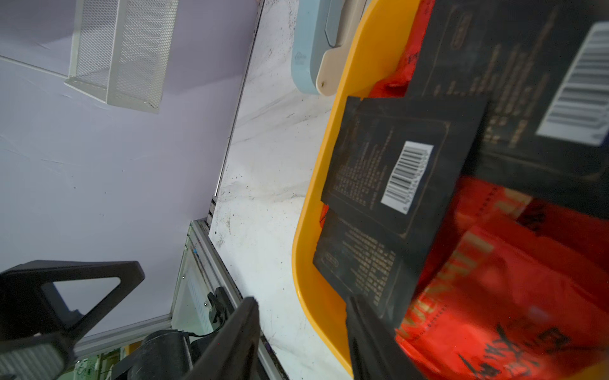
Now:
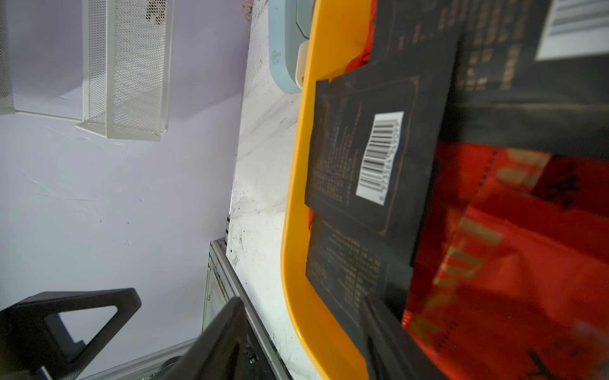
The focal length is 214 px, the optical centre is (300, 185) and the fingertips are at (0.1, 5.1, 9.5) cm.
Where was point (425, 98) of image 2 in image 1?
[453, 140]
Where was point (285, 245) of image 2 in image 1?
[299, 235]
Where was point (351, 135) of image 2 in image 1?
[381, 153]
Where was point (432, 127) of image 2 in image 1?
[456, 163]
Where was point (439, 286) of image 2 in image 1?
[440, 278]
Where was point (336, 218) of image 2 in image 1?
[356, 218]
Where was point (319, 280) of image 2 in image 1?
[329, 267]
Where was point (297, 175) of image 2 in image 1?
[318, 175]
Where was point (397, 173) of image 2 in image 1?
[422, 192]
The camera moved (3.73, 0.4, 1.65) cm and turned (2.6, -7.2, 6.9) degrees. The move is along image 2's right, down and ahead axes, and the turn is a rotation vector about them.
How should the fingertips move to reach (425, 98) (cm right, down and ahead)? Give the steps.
In image 1: (453, 140)
Lens distortion: small
Corrected for the turn = (453, 140) rotated by (-2.6, 7.2, -6.9) degrees = (489, 124)
Shift in x = 489 − 425 = 64 px
Pixels from centre = 489 − 300 = 189 px
Depth = (focal length × move right − pixels from centre × move ahead) ÷ shift = (214 × 3.73 − 189 × 1.65) ÷ 64 = (798.22 − 311.85) ÷ 64 = 486.37 ÷ 64 = 7.6 cm
Right of the camera ≈ 4.4 cm
Down from the camera ≈ -2.9 cm
Offset = (right, down, depth) − fingertips = (4.4, -2.9, 7.6) − (0.1, 5.1, 9.5) = (4.3, -8.0, -1.9) cm
Is that point where the fingertips would close? no
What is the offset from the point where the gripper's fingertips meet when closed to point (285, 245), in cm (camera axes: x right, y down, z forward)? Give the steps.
In image 1: (299, 235)
Lens distortion: small
Corrected for the turn = (299, 235) rotated by (-2.6, 7.2, -6.9) degrees = (333, 244)
Shift in x = 333 − 285 = 48 px
Pixels from centre = 333 − 300 = 33 px
Depth = (focal length × move right − pixels from centre × move ahead) ÷ shift = (214 × 3.73 − 33 × 1.65) ÷ 48 = (798.22 − 54.45) ÷ 48 = 743.77 ÷ 48 = 15.5 cm
Right of the camera ≈ -1.1 cm
Down from the camera ≈ 4.1 cm
Offset = (right, down, depth) − fingertips = (-1.1, 4.1, 15.5) − (0.1, 5.1, 9.5) = (-1.2, -1.0, 6.0) cm
Is that point where the fingertips would close? no
